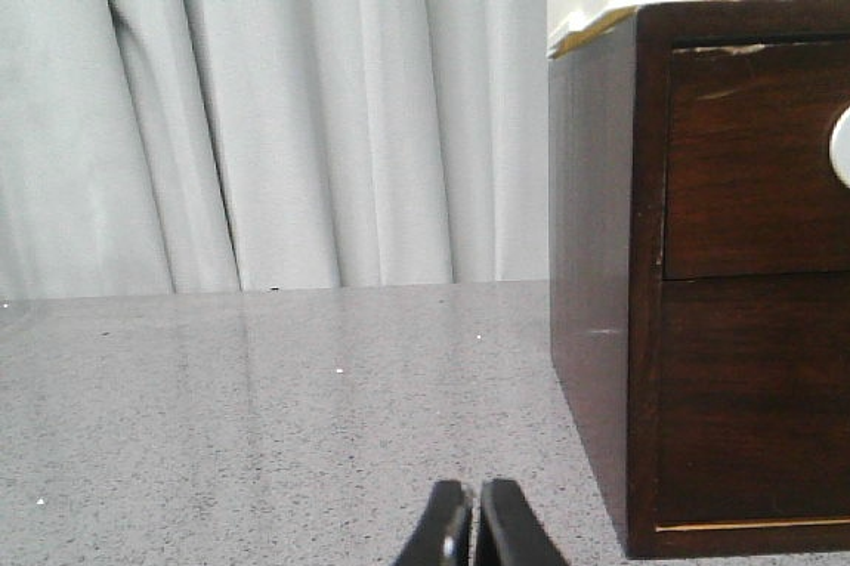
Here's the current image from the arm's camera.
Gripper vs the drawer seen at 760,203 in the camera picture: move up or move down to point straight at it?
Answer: Up.
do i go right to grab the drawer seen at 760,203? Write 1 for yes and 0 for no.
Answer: 1
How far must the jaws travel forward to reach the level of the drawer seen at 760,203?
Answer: 16.0 cm.
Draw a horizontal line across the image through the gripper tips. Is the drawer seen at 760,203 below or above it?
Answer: Above.
